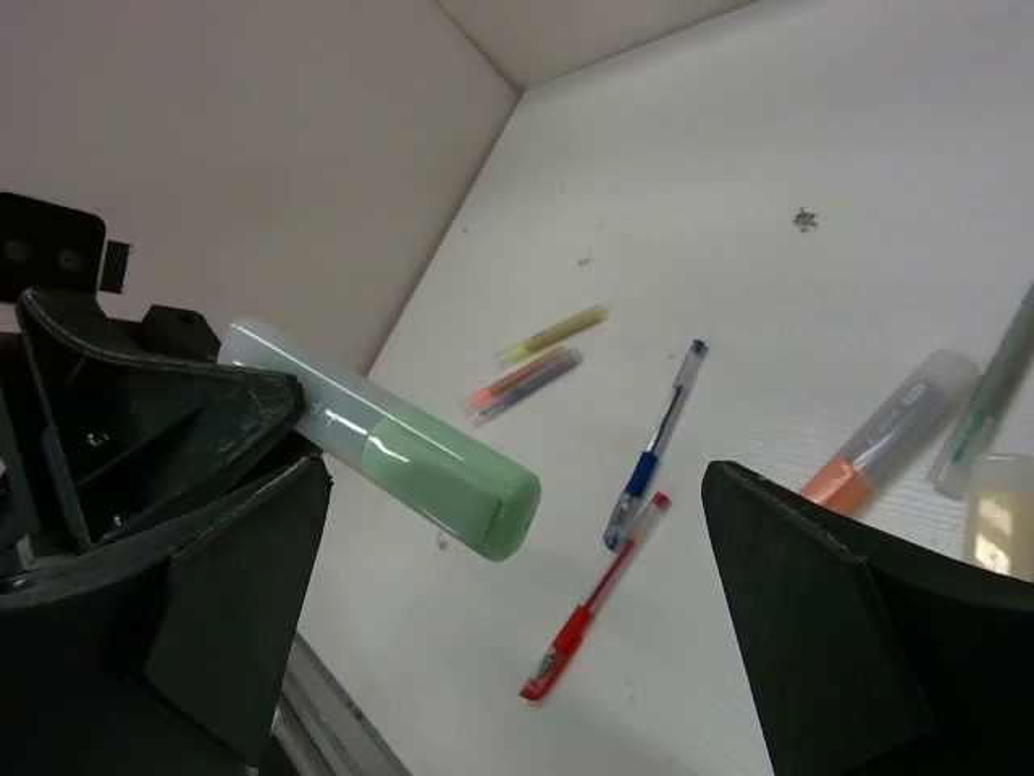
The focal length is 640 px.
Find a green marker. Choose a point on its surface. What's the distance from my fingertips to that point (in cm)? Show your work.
Where the fingertips would meet: pixel (511, 474), depth ≈ 14.9 cm
Green marker: pixel (437, 469), depth ≈ 14.4 cm
Ahead = object depth − fingertip depth = 14.4 − 14.9 = -0.5 cm
Right of the fingertips ≈ -1.7 cm
Down from the fingertips ≈ -0.2 cm
Distance = √(ahead² + right² + down²) = √((-0.5)² + (-1.7)² + (-0.2)²) = 1.8 cm
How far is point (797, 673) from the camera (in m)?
0.10
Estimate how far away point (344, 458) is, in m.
0.16
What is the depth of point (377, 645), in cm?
50.6
